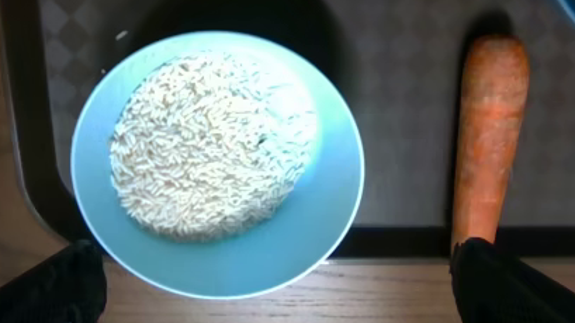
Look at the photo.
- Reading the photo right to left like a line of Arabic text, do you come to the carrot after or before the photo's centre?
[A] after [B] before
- B
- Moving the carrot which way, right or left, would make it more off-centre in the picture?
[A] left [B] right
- B
